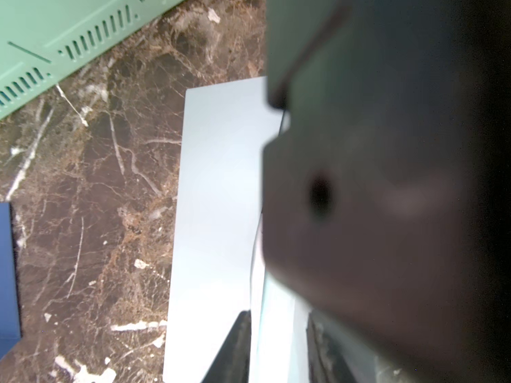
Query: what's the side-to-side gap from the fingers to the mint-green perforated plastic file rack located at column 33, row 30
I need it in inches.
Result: 5.5 inches to the left
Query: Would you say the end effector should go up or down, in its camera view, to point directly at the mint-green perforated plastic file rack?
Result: up
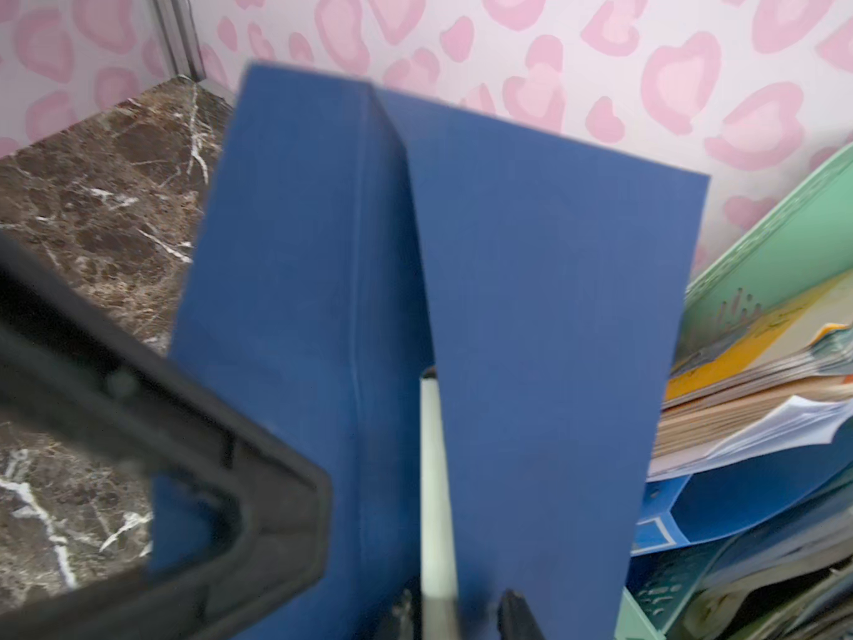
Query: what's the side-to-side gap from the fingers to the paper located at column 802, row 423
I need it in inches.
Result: 5.8 inches to the right
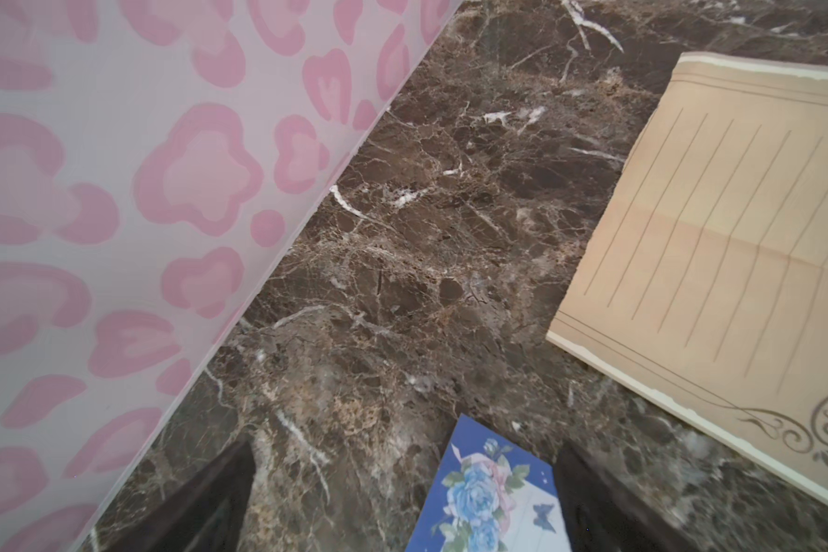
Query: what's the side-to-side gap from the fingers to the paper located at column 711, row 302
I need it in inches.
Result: 6.2 inches to the right
